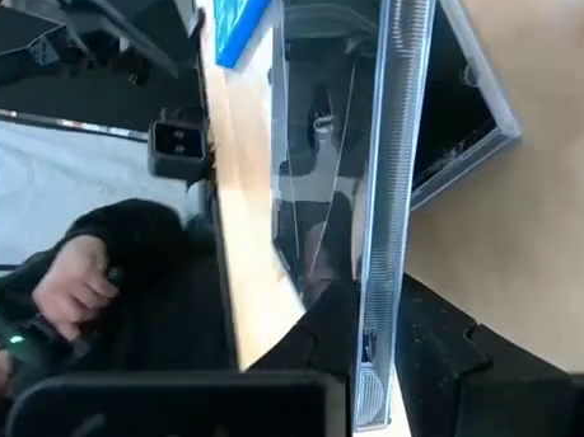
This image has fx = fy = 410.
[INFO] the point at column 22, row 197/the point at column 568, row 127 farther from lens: point at column 22, row 197
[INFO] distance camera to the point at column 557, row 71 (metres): 0.112
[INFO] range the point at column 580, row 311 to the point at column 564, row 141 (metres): 0.047
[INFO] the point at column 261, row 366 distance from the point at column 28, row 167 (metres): 2.392
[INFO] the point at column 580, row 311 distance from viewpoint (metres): 0.098
